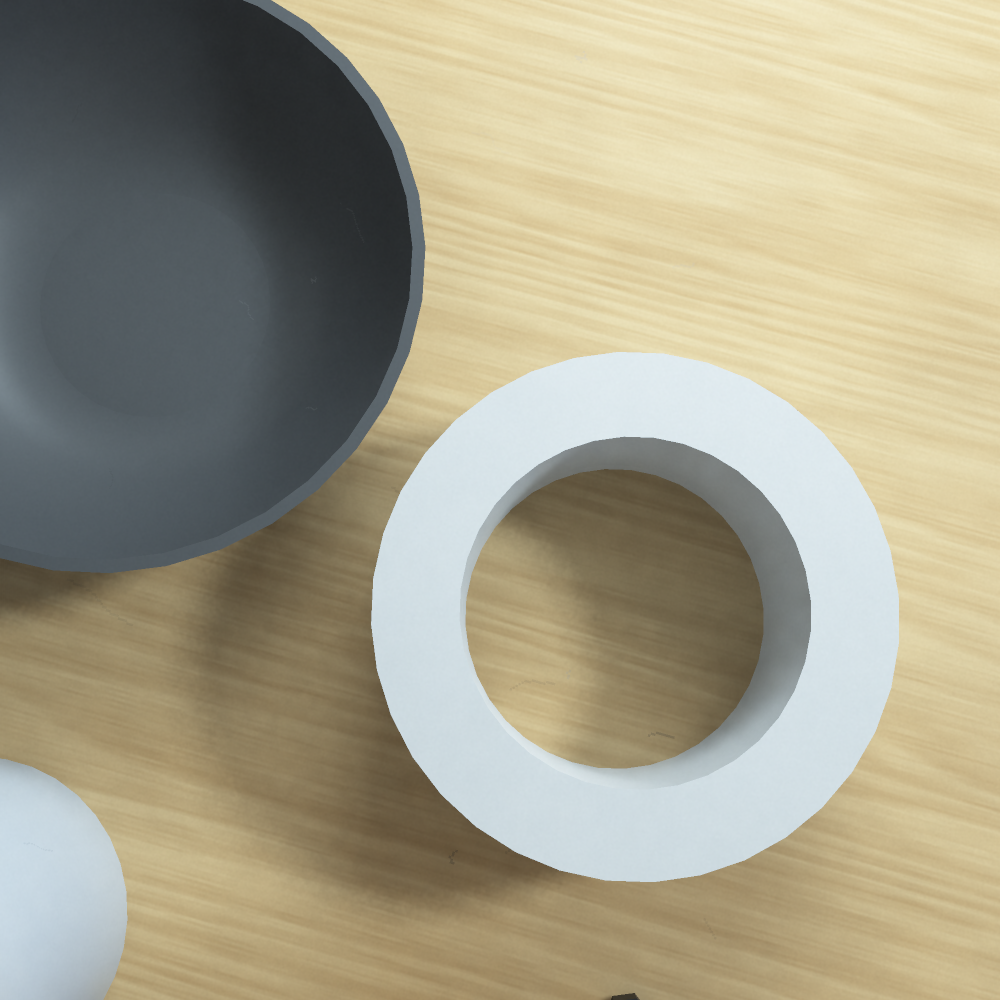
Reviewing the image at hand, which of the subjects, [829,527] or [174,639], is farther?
[174,639]

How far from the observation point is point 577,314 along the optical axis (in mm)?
324

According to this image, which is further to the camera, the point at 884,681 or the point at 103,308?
the point at 103,308

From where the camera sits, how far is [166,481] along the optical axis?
30.7 cm

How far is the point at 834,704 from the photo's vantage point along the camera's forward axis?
0.264 meters

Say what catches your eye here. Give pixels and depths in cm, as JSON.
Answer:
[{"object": "bowl", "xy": [188, 274], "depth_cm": 32.1}]

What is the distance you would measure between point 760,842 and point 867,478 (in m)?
0.105

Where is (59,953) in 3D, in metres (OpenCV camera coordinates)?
(-0.092, 0.095, 0.258)

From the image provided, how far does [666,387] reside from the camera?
272mm

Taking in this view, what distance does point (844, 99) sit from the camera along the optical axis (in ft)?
1.086

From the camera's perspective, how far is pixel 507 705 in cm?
31.1

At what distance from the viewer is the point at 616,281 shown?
1.065 feet

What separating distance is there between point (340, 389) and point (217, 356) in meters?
0.039

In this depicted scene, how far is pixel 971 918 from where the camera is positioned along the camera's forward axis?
0.305 meters

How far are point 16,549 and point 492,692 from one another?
11.8 cm

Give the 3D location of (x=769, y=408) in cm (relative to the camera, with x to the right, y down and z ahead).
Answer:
(5.9, -2.0, 27.2)

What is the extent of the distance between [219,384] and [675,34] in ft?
0.506

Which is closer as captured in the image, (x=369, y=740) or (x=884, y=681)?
(x=884, y=681)
